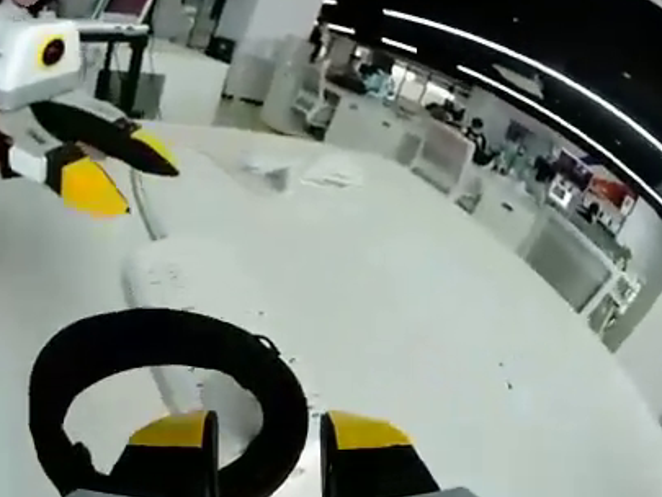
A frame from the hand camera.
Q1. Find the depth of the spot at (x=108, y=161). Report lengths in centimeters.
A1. 42 centimeters

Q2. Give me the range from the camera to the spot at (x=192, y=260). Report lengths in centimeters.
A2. 27 centimeters

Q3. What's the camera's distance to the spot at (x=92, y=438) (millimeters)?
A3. 143 millimeters

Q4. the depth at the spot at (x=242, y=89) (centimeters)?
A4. 403 centimeters

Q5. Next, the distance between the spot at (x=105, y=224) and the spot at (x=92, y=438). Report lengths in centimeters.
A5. 24 centimeters

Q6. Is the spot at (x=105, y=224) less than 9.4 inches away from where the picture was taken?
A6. no

